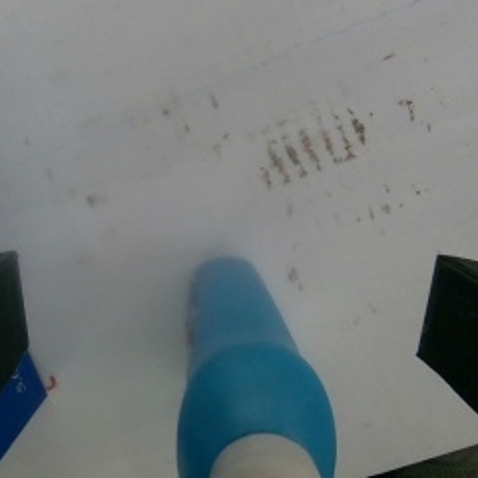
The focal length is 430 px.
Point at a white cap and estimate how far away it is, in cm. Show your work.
Pixel: (263, 455)
Endpoints: (220, 456), (307, 456)
Apparent size = 307 - 220 = 87 px
Actual size ≈ 2.4 cm
Depth = focal length · actual size / apparent size = 430 · 2.4 / 87 = 11.9 cm
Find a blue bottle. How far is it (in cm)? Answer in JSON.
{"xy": [255, 425], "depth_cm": 12.7}
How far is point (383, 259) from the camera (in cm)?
29.1
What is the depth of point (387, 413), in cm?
30.8
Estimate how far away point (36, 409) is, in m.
0.292
